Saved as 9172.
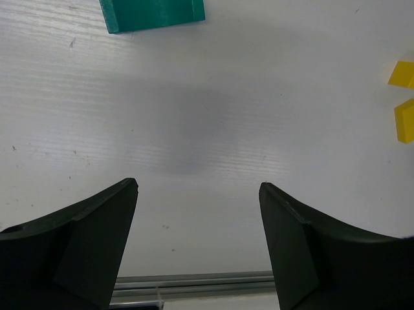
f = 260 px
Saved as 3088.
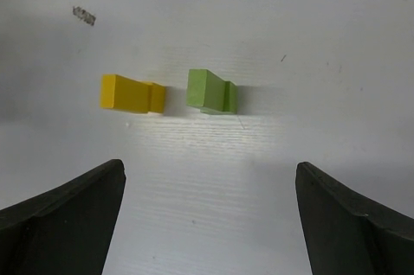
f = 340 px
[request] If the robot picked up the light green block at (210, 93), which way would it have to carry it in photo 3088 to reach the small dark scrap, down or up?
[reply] Up
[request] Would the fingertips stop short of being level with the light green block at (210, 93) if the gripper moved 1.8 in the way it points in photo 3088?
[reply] Yes
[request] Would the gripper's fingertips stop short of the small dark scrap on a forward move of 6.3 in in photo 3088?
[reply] Yes
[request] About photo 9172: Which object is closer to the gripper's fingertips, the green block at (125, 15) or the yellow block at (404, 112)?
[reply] The green block
